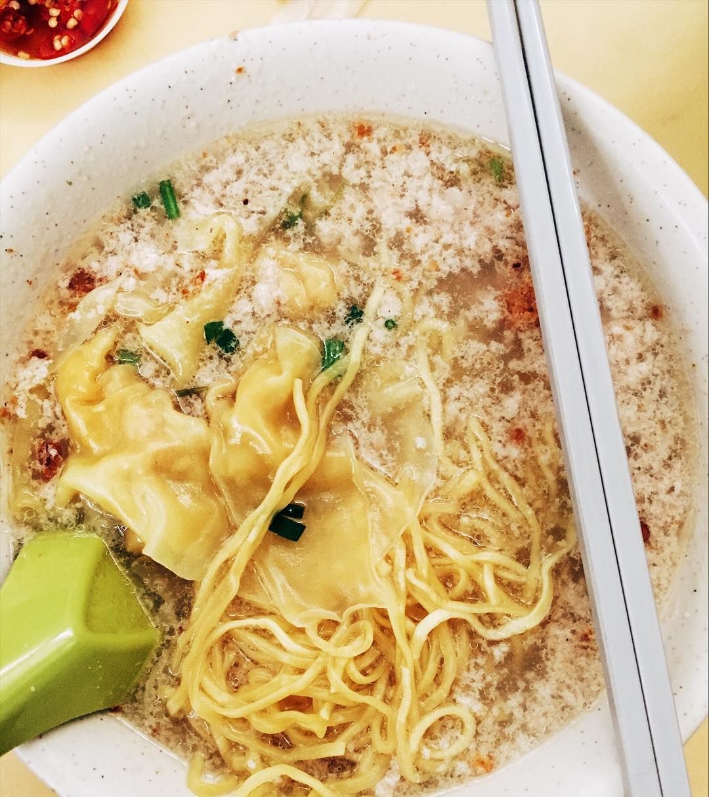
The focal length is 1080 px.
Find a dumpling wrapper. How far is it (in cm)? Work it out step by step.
Position in the image: (138, 459)
Opposite edges: (74, 351), (205, 566)
Size in the image = √((205 − 74)² + (566 − 351)²) = 252 px
True size ≈ 6.3 cm
Distance from the camera = focal length × true size / size in the image = 1080 × 6.3 / 252 = 27.0 cm
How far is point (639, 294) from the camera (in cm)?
27.6
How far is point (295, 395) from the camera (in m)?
0.27
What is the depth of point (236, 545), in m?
0.27
